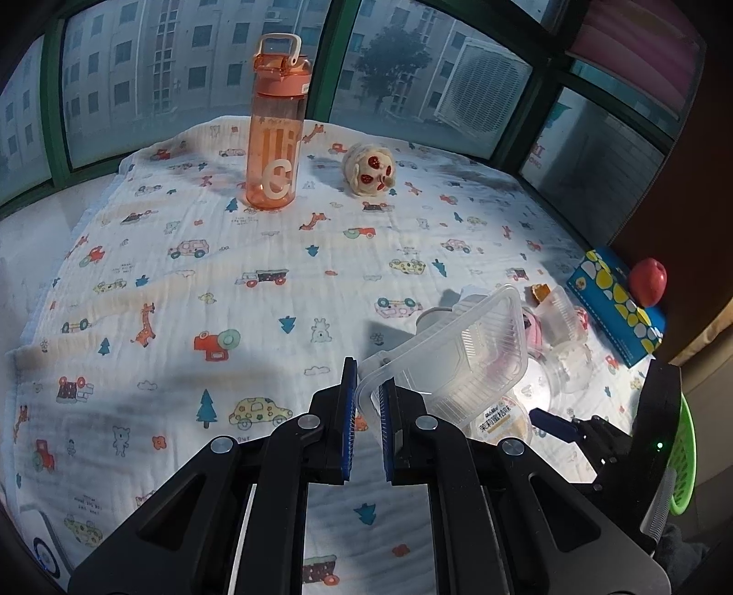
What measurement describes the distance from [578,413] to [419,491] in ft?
0.781

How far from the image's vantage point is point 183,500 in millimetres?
44

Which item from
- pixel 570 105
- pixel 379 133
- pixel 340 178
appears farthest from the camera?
pixel 570 105

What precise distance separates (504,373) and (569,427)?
0.352 feet

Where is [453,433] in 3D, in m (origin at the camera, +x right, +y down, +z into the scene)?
(0.025, 0.040, 0.073)

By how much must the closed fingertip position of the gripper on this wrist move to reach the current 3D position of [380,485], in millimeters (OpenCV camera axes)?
(9, 112, 52)

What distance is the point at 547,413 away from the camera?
20.7 centimetres

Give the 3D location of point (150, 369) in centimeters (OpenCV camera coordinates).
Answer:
(-19.2, 6.5, 18.8)

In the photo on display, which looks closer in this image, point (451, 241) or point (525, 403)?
point (525, 403)

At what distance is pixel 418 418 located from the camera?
0.268ft

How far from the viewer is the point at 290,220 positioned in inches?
14.14

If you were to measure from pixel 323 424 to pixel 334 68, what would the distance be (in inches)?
23.83

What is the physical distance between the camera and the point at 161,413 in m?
0.169

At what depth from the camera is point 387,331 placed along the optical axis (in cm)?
28.3

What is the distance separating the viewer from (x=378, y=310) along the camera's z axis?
0.980 ft

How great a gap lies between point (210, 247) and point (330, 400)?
28.1 cm

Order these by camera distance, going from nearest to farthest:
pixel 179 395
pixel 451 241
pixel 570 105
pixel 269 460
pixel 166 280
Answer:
pixel 269 460
pixel 179 395
pixel 166 280
pixel 451 241
pixel 570 105

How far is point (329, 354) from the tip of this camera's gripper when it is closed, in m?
0.126

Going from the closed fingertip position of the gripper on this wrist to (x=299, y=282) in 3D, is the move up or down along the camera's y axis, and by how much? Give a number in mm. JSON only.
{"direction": "up", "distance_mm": 49}

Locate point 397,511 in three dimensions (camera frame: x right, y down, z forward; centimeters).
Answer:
(2.2, 16.5, 17.0)

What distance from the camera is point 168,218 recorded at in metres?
0.307

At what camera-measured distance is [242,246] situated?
1.007ft

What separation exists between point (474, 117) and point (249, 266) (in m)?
0.735

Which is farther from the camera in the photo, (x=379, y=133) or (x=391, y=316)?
(x=379, y=133)

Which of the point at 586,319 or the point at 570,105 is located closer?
the point at 586,319

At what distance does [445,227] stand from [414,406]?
403 mm

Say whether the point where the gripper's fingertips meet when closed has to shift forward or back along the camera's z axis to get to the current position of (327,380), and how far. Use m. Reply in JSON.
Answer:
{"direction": "forward", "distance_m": 0.103}
